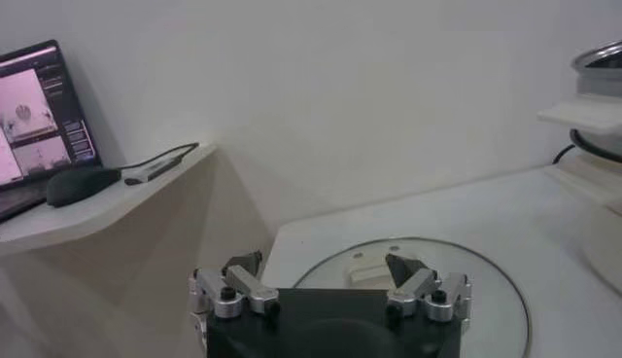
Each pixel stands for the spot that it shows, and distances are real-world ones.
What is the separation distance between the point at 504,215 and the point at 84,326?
99.0 cm

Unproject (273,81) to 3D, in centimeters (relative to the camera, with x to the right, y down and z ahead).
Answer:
(-7.1, -18.0, 58.3)

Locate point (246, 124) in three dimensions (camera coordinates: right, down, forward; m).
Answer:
(-0.127, -0.108, 0.614)

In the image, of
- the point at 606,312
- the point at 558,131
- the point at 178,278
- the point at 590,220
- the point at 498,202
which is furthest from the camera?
the point at 178,278

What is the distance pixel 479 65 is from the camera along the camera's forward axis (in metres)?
0.542

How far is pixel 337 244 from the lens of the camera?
539 mm

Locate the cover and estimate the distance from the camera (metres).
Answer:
(486, 281), 0.375 metres

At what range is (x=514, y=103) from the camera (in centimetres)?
55.7

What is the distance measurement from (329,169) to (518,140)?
34.9 centimetres

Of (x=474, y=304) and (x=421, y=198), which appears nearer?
(x=474, y=304)

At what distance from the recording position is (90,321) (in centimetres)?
80.4

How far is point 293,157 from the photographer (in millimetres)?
628

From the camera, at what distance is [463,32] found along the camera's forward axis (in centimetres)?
52.7

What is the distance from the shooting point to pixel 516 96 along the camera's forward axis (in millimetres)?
553

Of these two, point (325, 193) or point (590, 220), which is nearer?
point (590, 220)

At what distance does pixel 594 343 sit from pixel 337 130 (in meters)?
0.448

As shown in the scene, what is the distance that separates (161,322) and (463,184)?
766 millimetres

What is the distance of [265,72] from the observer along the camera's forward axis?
1.899ft
